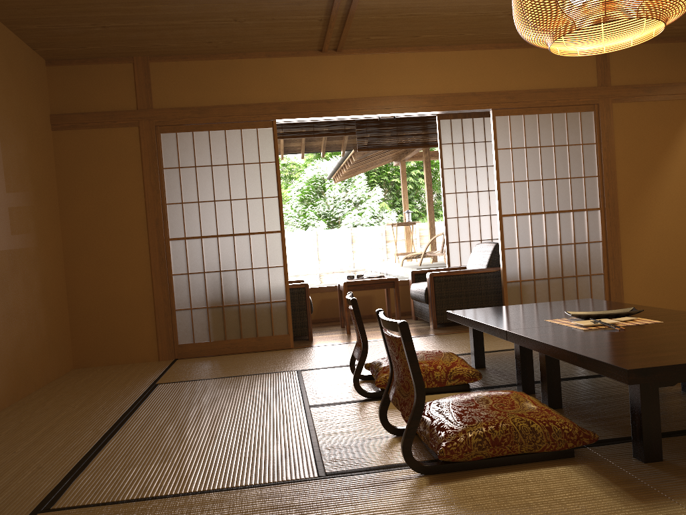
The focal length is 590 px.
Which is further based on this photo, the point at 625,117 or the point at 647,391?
the point at 625,117

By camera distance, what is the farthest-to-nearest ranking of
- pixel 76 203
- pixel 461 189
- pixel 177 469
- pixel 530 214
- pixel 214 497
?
pixel 461 189
pixel 530 214
pixel 76 203
pixel 177 469
pixel 214 497

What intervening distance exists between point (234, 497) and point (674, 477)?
4.71 feet

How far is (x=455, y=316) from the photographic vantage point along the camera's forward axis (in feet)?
12.1

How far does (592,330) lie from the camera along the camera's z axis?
8.80 feet

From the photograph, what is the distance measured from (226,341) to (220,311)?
9.67 feet

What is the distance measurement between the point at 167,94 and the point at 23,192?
142cm

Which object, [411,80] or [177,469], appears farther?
[411,80]

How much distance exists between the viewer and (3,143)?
387cm

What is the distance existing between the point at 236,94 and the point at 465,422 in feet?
12.1

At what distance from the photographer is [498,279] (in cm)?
562

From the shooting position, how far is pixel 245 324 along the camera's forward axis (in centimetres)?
785

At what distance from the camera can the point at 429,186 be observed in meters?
9.75

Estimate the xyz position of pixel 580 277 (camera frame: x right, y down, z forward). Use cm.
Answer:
(351, 12, 877)

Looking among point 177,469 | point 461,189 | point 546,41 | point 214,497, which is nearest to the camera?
point 214,497

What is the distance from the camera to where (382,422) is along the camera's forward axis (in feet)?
8.22

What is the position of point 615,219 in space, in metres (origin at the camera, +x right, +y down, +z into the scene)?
(2.47, -0.45, 5.37)

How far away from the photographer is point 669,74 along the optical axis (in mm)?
5405

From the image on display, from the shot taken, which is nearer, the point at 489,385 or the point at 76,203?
the point at 489,385

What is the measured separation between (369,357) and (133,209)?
89.8 inches

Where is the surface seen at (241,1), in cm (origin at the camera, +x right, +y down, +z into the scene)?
(-68, -178, 395)

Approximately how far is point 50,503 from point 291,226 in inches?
613

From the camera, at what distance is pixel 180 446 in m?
2.61
